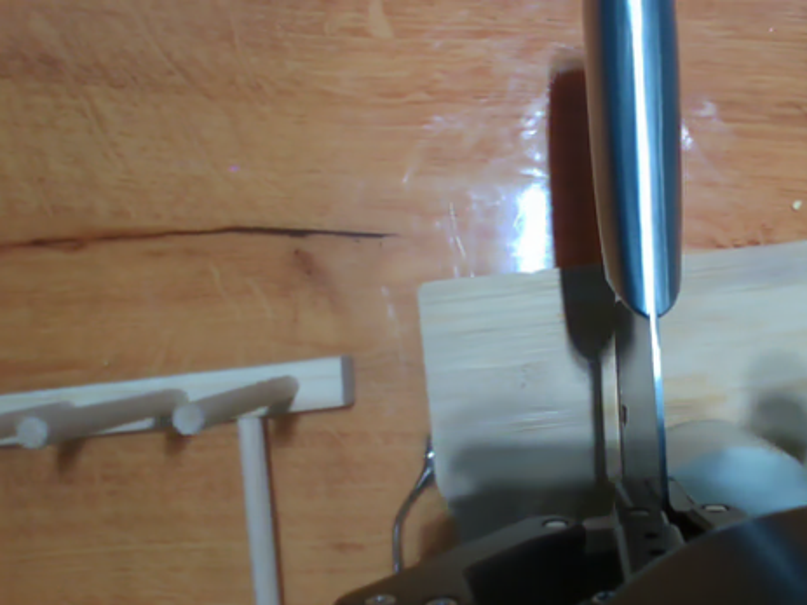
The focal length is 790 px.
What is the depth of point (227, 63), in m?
0.33
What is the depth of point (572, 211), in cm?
32.6
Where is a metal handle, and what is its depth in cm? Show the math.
Pixel: (640, 260)
Edges: (593, 159), (678, 155)
Size in pixels = √((678 - 593)² + (159 - 155)²) = 85 px
Actual size ≈ 1.9 cm
Distance = focal length · actual size / size in pixels = 790 · 1.9 / 85 = 17.7 cm
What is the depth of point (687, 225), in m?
0.33
